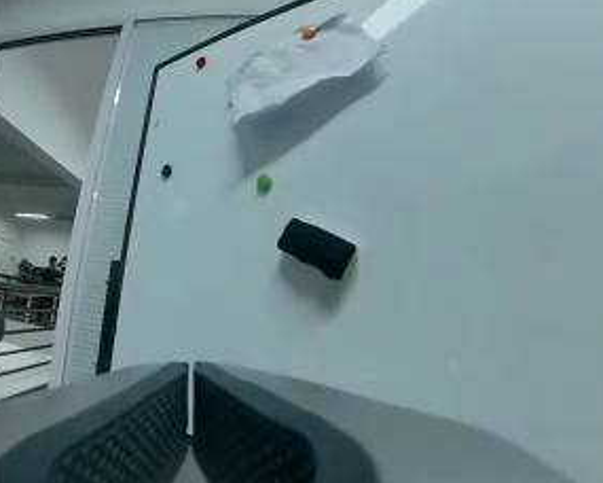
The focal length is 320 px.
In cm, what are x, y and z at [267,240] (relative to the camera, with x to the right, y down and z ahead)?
(-5.7, -0.1, 55.6)

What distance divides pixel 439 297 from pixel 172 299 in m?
0.453

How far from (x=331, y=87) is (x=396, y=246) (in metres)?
0.337

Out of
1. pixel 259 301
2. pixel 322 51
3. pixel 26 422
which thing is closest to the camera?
pixel 26 422

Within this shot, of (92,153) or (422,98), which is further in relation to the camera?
(92,153)

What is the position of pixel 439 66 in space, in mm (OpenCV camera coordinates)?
(258, -294, 534)

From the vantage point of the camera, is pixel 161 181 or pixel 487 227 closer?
pixel 487 227

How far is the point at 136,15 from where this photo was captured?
139.1 cm

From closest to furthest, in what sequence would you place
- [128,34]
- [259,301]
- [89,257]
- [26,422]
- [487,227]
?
[26,422] → [487,227] → [259,301] → [89,257] → [128,34]

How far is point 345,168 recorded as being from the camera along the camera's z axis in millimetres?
544

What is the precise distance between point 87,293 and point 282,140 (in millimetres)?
908

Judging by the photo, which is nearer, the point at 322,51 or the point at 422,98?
the point at 422,98

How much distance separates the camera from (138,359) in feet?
1.856

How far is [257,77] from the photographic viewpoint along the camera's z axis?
2.268 feet

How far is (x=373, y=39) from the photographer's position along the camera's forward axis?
1.977ft

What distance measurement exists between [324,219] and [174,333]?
342mm

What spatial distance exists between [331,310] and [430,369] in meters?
0.154

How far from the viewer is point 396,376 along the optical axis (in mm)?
423

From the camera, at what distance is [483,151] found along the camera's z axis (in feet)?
1.542

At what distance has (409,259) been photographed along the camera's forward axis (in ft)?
1.525

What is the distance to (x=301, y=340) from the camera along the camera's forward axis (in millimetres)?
481

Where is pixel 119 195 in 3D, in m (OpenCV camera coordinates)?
(-0.716, -0.177, 1.123)

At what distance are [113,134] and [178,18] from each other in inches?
32.19
